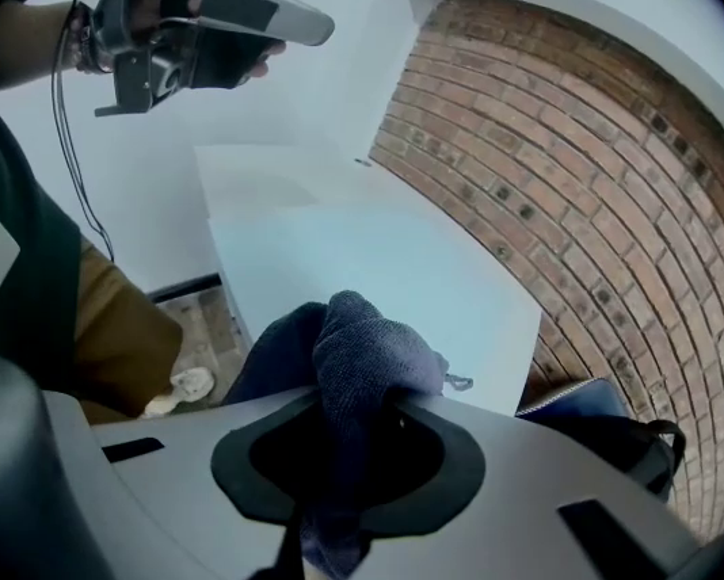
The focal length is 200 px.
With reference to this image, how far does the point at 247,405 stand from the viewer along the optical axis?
0.074 meters

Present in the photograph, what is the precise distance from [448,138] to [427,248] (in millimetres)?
405

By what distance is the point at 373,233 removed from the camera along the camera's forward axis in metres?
0.355

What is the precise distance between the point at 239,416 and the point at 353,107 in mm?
821

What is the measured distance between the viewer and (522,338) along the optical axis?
1.104ft

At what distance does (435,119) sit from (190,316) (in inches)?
52.32

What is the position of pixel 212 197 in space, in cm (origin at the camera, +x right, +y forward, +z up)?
(-23.9, 26.5, 15.0)

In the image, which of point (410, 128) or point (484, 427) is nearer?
point (484, 427)

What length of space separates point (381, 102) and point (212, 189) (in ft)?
2.181

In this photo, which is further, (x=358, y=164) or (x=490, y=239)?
(x=358, y=164)

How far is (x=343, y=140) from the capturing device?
63.4 centimetres

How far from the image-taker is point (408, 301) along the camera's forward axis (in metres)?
0.275

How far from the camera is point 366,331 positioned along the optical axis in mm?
96

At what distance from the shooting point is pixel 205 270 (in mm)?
852

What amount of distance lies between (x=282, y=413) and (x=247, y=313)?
137 mm

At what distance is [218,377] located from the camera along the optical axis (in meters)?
0.741

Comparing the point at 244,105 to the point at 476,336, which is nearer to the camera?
the point at 476,336

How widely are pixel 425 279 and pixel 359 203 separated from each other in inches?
8.48

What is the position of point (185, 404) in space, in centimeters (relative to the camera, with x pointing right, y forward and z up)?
(-71.7, 61.1, -48.0)

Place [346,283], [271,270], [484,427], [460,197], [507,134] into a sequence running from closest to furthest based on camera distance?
1. [484,427]
2. [271,270]
3. [346,283]
4. [507,134]
5. [460,197]

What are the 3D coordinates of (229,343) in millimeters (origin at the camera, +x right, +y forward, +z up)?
(-624, 852, -259)

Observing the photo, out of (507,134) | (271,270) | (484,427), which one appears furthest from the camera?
(507,134)

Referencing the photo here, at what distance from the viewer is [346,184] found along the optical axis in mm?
460
